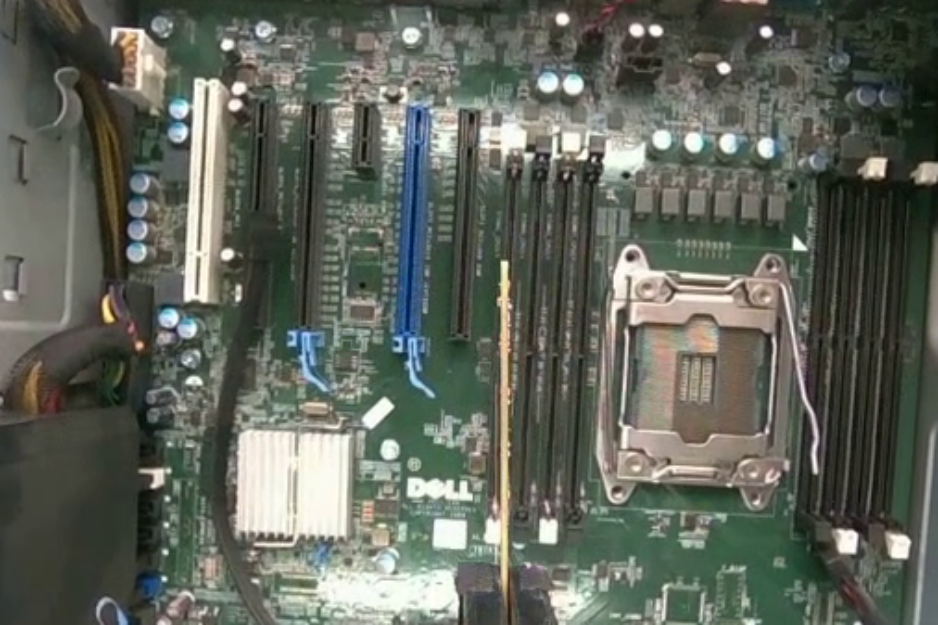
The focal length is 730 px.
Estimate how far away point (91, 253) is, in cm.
28.1
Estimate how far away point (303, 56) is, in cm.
29.1
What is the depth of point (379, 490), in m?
0.297
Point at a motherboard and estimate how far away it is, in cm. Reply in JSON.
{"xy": [634, 158], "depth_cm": 29.1}
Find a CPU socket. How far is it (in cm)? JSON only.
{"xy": [692, 410], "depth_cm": 29.1}
